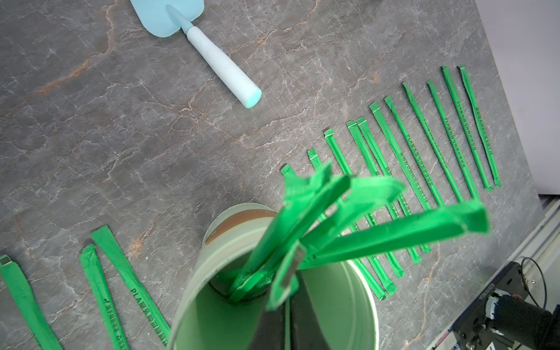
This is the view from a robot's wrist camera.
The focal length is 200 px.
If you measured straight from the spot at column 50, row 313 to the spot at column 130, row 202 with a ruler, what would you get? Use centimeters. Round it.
11
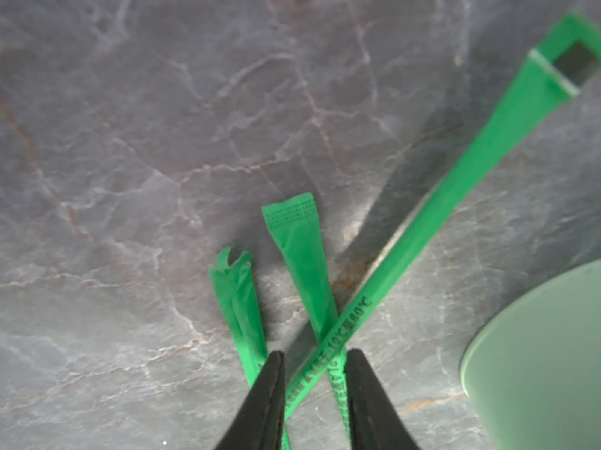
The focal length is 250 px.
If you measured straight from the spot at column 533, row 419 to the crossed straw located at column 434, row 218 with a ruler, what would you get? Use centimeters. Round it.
8
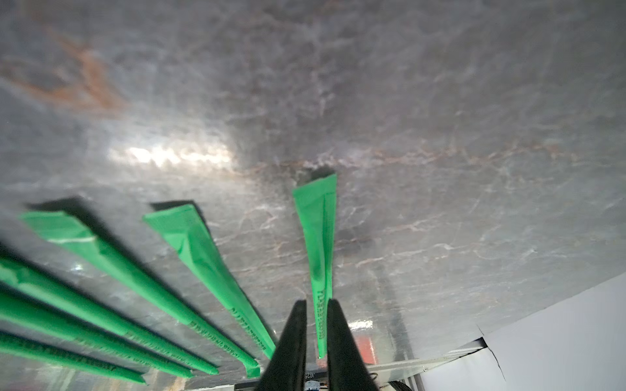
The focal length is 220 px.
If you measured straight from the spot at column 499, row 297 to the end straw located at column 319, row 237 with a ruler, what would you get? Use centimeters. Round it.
18
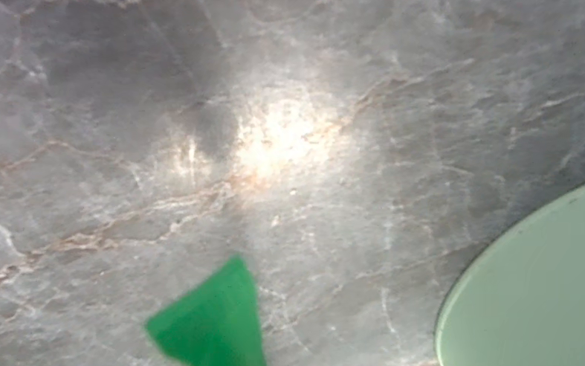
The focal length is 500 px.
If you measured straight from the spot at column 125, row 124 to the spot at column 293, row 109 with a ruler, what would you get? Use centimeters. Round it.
4
